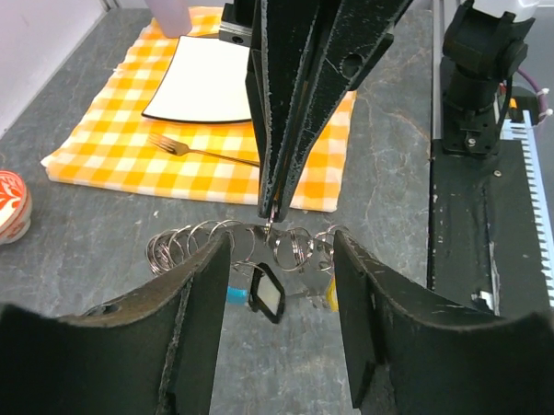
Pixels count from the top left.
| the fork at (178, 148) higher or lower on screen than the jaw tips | Higher. |
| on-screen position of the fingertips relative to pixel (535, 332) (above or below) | Above. |
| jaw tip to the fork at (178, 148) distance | 42.8 cm. |
